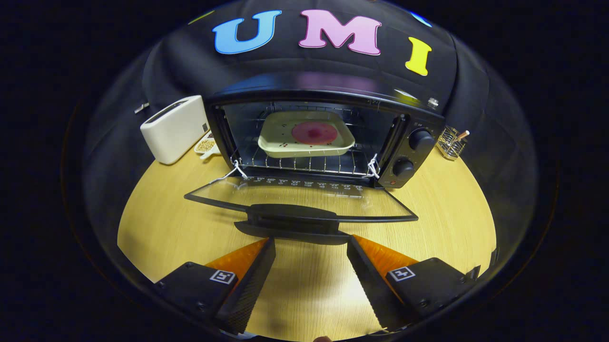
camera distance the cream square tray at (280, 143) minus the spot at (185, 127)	-74 mm.
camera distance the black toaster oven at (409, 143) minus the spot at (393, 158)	-31 mm.
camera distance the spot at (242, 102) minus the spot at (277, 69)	-346 mm.
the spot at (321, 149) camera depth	240 mm.
